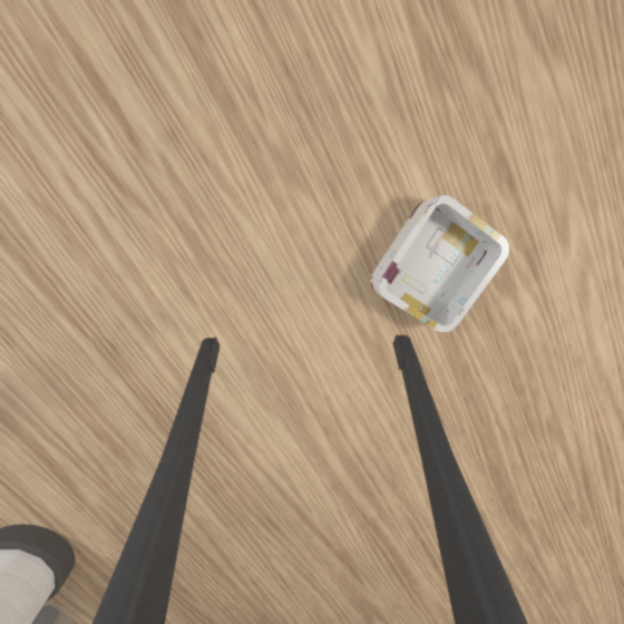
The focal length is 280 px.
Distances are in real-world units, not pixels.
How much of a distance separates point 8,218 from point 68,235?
4.3cm

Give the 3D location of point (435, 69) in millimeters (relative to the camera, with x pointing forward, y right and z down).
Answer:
(216, 95, -188)

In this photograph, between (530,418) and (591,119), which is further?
(530,418)

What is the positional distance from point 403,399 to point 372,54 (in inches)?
11.75

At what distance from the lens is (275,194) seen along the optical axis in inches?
8.96

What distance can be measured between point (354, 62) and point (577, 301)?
0.299 m

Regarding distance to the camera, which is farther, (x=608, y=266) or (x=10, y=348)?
(x=608, y=266)

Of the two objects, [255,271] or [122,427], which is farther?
[122,427]

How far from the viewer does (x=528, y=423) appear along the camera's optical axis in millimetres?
309

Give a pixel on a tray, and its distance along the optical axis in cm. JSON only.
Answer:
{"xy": [439, 263], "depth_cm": 25.1}

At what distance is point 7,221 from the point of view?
0.215 metres

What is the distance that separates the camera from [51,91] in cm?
19.8

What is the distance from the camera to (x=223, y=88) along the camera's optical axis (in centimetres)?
20.6

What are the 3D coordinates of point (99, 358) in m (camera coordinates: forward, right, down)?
(0.248, -0.189, 0.041)

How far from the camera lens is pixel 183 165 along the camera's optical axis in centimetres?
21.6

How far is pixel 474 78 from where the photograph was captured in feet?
0.721

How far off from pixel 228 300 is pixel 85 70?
188mm

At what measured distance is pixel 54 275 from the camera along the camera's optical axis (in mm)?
228
